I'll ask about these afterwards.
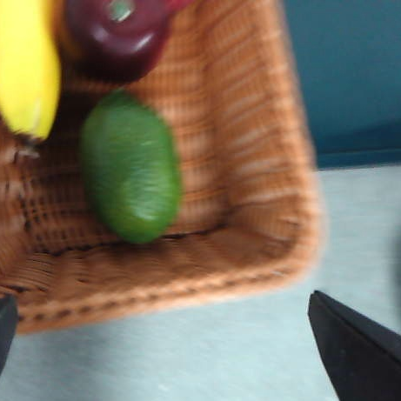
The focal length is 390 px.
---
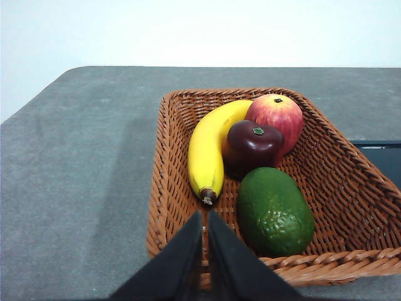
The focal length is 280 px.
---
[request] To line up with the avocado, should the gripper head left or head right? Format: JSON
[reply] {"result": "right"}
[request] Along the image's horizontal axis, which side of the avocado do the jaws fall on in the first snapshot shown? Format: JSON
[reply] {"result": "right"}
